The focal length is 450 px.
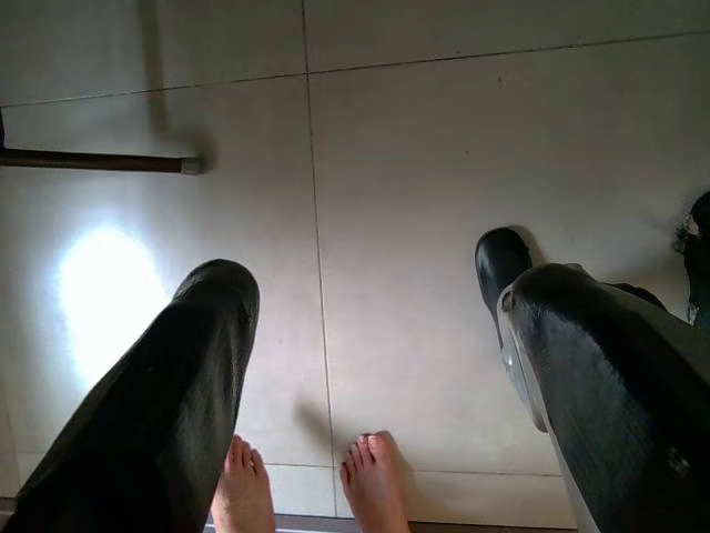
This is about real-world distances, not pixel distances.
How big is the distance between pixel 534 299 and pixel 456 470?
67.7 centimetres

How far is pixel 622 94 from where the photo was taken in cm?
56.7

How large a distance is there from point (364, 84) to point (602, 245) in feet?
1.258

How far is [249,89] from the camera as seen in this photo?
64.8cm

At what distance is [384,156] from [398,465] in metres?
0.465

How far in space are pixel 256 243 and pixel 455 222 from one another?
28.9cm

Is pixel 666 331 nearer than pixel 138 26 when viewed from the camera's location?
Yes

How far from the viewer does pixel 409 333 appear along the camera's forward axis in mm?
661

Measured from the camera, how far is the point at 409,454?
694mm

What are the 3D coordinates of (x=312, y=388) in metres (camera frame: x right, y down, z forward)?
(-0.071, 0.191, 0.705)

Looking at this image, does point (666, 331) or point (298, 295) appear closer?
point (666, 331)

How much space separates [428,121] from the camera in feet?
2.005

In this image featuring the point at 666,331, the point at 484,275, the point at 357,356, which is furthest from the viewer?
the point at 357,356

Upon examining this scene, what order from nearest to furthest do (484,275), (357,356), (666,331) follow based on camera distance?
(666,331) < (484,275) < (357,356)

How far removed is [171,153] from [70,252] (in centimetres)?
24.7

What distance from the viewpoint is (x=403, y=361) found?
670mm

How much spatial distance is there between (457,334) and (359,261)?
0.174 meters

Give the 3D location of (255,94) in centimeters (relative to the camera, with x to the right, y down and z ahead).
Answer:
(-14.6, -24.1, 64.7)

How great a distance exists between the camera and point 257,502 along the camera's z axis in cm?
60.2

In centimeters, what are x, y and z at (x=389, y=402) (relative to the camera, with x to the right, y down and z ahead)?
(4.8, 20.7, 68.5)

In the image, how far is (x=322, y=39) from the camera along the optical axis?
62.0 centimetres

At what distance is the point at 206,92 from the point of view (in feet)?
2.162
